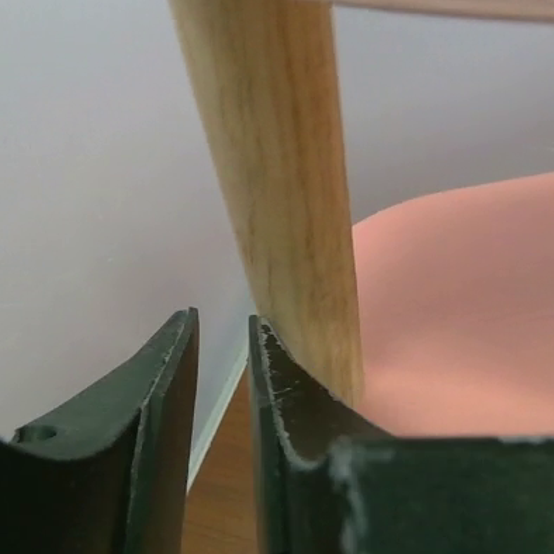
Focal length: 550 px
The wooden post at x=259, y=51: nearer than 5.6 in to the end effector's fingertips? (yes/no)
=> Yes
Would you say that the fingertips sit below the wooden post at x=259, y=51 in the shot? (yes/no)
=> Yes
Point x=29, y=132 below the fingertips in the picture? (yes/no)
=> No
